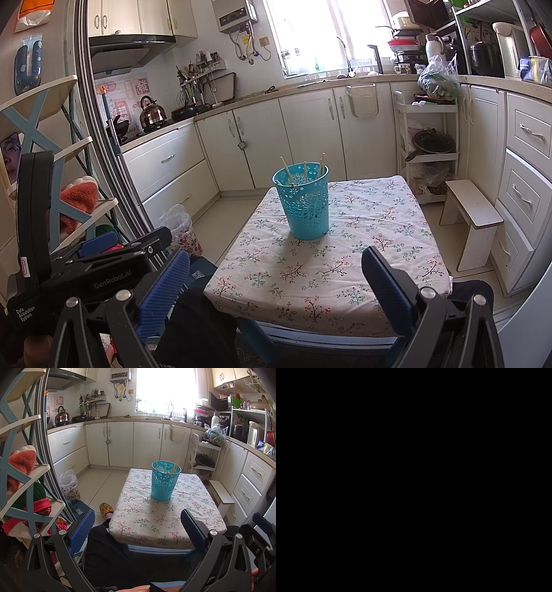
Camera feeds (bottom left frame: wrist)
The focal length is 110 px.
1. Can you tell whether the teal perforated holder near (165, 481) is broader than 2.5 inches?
Yes.
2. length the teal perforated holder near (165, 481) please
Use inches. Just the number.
7.8
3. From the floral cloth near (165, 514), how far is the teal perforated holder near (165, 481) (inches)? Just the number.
5.4
